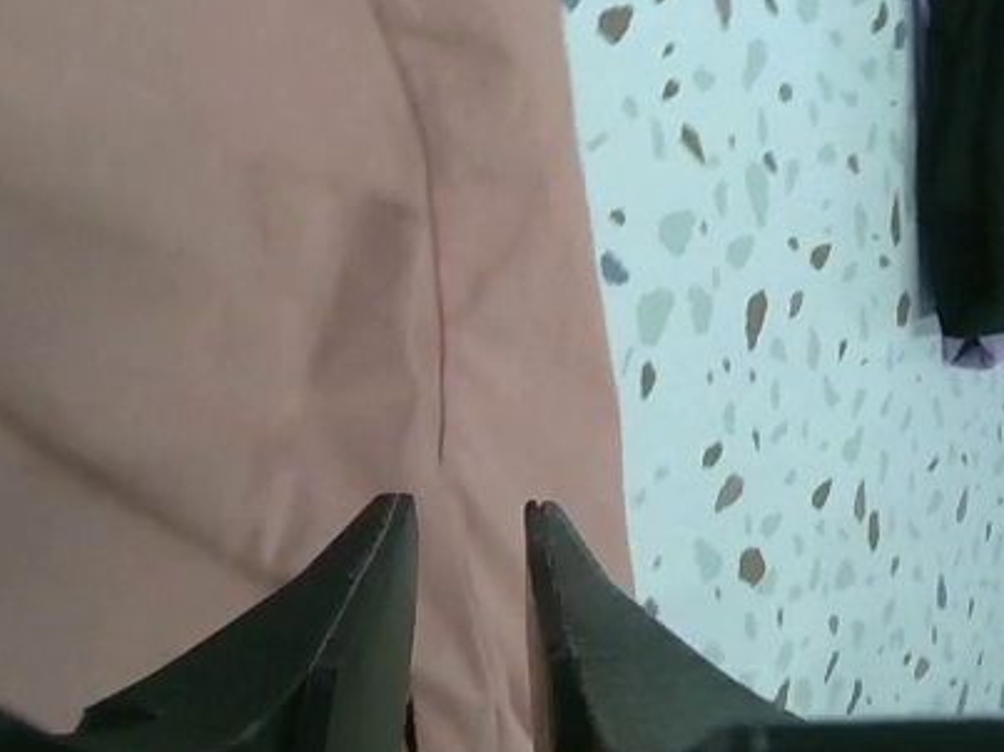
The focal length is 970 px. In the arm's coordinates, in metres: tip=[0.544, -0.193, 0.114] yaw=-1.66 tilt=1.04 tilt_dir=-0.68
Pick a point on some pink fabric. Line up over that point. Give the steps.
Pink fabric: at (148, 220)
Where the gripper would land: (179, 447)
Error right in the image: about -0.007 m
Error up in the image: about 0.051 m
Image right, in the arm's axes = (cos(yaw), sin(yaw)) = (cos(-1.66), sin(-1.66)) = (-0.089, -0.996)
Image up, in the arm's axes = (-sin(yaw), cos(yaw)) = (0.996, -0.089)
Move = error right * image right + error up * image up = -0.007 * (-0.089, -0.996) + 0.051 * (0.996, -0.089) = (0.051, 0.002) m
Target = tip + move = (0.544, -0.193) + (0.051, 0.002) = (0.595, -0.191) m
Distance to move = sqrt(0.051^2 + 0.002^2) = 0.051 m
Already lined up (within 0.02 m)? 0.051 >= 0.02, so no
